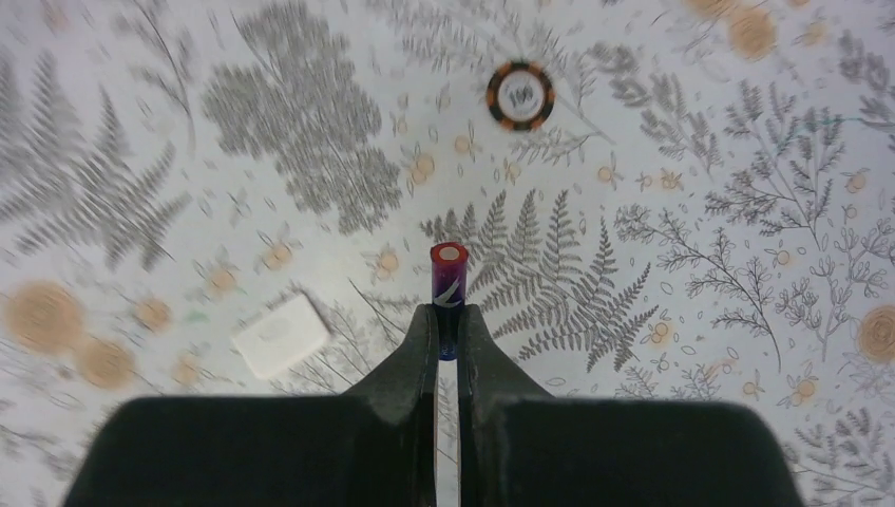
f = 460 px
Does the width of the poker chip @ x=520, y=97 exceed 6.6 centimetres? True or false?
false

Please tell me the depth of the poker chip @ x=520, y=97 as seen from the camera. No need to be exact.
~26 centimetres

